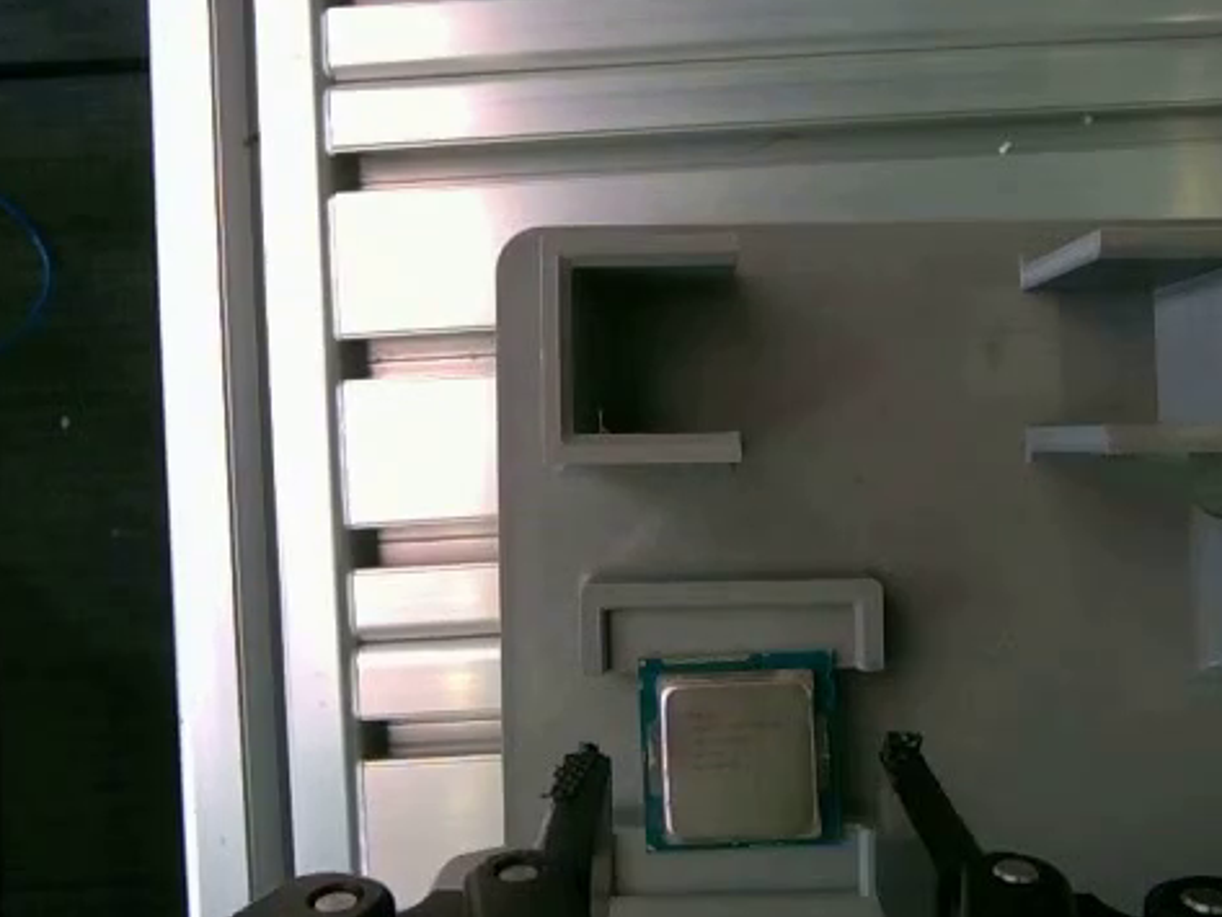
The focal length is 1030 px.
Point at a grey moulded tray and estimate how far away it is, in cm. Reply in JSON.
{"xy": [1189, 313], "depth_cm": 19.6}
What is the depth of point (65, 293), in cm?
107.1
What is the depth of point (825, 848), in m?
0.20
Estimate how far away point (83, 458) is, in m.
1.06
